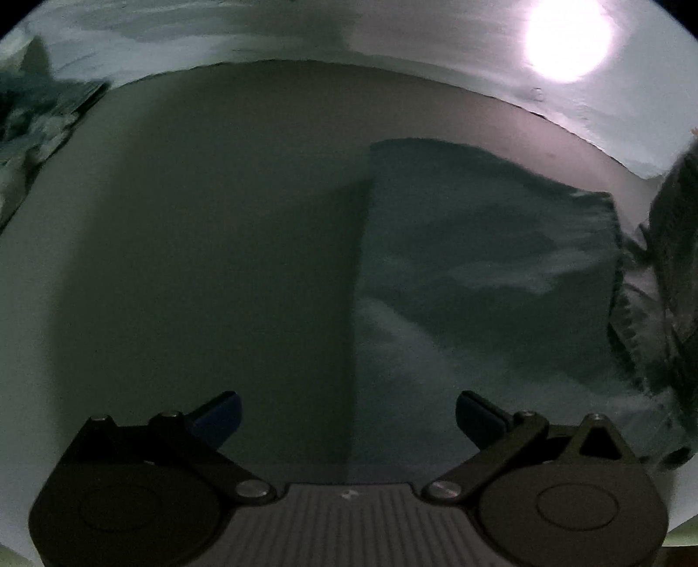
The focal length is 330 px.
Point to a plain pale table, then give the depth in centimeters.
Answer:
[196, 261], 22.9 centimeters

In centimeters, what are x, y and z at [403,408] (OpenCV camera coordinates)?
(3.2, 5.9, 19.2)

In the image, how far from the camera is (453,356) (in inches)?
8.43

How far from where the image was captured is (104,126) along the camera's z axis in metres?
0.306

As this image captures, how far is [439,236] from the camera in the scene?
245mm

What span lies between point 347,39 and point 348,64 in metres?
0.052

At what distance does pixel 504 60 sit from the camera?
14.88 inches

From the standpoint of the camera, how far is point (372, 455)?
0.183 meters

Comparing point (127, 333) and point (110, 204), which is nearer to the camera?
point (127, 333)

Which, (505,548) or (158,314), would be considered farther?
(158,314)

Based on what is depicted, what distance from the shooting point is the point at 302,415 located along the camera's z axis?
194 mm

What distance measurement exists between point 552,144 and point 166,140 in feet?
1.762

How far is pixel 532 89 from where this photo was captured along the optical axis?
0.416m

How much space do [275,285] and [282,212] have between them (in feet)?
0.230

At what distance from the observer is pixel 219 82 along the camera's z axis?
1.151 ft

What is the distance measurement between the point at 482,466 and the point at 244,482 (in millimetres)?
55

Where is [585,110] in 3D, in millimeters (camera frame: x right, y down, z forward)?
(457, -397, 414)

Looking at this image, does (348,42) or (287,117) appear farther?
(348,42)
